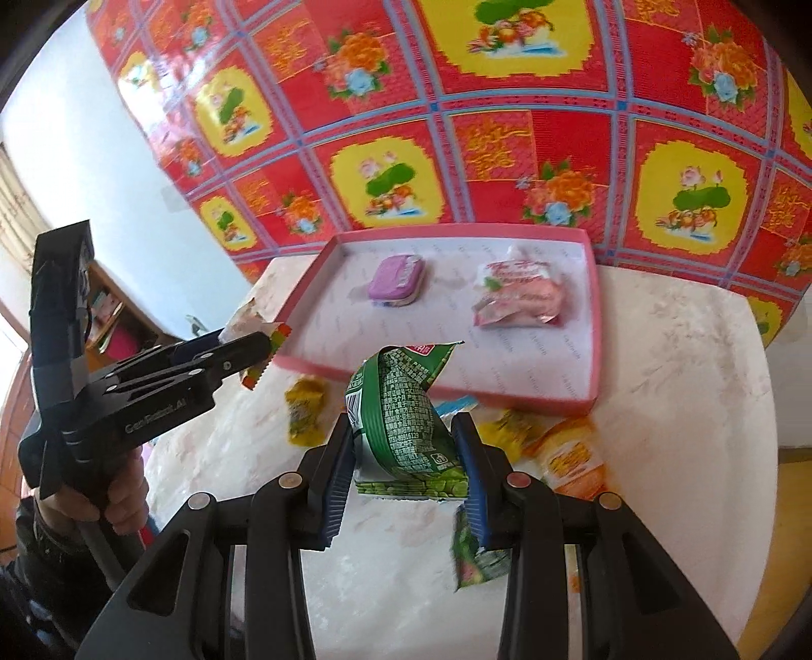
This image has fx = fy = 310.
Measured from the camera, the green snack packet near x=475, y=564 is 129 mm away.
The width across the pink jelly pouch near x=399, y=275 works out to 48 mm.
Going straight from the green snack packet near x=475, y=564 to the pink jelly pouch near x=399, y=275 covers 245 mm.
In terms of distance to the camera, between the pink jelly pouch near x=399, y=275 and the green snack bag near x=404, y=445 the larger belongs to the pink jelly pouch.
